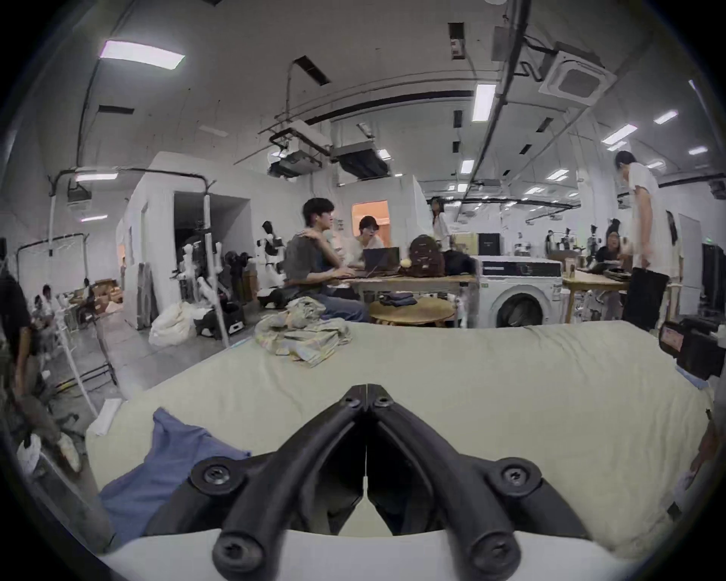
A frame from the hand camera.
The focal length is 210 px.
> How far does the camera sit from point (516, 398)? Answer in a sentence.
In camera coordinates, point (516, 398) has a depth of 388 millimeters.
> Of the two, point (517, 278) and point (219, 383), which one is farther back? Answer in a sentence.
Between point (517, 278) and point (219, 383), the more distant from the lens is point (517, 278).
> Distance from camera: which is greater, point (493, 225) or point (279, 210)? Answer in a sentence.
As for point (493, 225) and point (279, 210), the farther away is point (493, 225).
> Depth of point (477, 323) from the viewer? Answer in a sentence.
The distance from the camera to point (477, 323) comes out to 1239 millimeters.
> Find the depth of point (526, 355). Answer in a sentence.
From the viewpoint of this photo, point (526, 355) is 564 millimeters away.
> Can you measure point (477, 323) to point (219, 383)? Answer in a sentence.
The real-world distance between point (477, 323) and point (219, 383) is approximately 1362 millimeters.
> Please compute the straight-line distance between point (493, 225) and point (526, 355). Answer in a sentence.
The direct distance between point (493, 225) and point (526, 355) works out to 7722 millimeters.
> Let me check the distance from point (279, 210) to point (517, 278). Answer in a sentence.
A straight line from point (279, 210) to point (517, 278) would be 5424 millimeters long.
